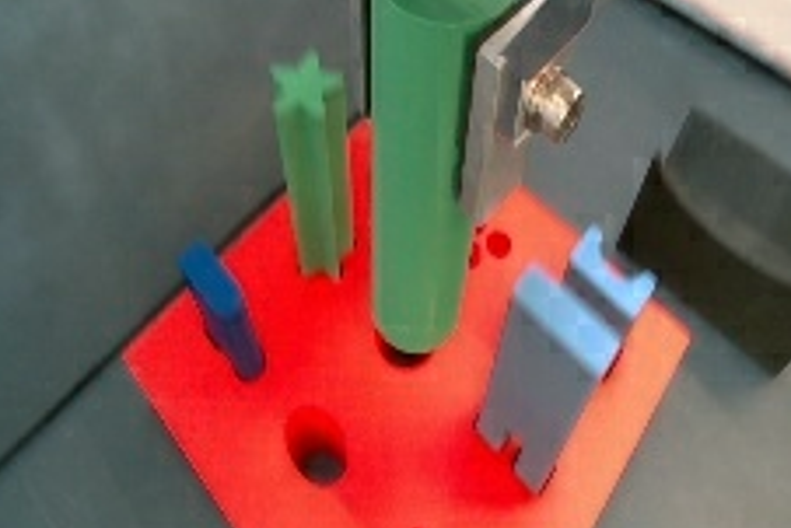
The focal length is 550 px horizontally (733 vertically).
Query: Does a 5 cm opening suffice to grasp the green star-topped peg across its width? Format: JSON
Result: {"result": true}
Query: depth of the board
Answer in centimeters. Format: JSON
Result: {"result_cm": 26.7}
